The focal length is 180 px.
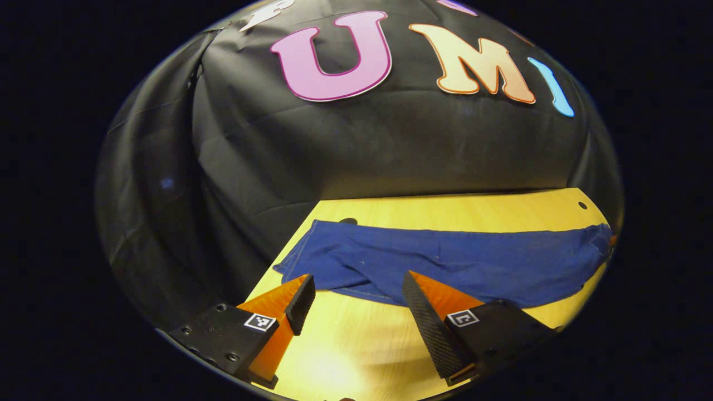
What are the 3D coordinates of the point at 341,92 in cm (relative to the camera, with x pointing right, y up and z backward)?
(-3.3, 28.2, -32.6)

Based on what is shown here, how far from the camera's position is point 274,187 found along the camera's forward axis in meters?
0.56

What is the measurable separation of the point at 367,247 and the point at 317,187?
28.6cm

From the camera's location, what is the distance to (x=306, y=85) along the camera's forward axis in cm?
32.0

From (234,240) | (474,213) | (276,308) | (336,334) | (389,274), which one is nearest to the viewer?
(276,308)

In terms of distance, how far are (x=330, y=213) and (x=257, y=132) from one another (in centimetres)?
35.8

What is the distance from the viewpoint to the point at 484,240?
28.3 centimetres

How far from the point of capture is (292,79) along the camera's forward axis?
311 mm

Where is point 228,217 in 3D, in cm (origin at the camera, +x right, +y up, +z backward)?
(-51.2, -6.2, -58.5)

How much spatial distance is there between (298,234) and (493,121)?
0.60 metres

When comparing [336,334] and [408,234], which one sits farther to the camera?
[408,234]

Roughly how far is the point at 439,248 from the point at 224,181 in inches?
27.89

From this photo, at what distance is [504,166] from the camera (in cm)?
34.7

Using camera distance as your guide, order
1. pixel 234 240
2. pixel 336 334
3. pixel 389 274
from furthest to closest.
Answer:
pixel 234 240 > pixel 389 274 > pixel 336 334

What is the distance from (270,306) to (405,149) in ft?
1.39

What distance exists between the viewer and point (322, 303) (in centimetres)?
25.6

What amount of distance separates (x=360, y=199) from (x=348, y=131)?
24.4 cm

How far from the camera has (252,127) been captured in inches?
16.37

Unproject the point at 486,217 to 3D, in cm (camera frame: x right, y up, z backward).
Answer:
(32.5, -3.8, -35.8)

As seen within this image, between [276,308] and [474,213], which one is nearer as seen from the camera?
[276,308]

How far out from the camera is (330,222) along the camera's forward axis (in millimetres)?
452

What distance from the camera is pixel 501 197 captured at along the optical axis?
40.0 centimetres

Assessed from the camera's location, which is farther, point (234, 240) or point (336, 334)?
point (234, 240)
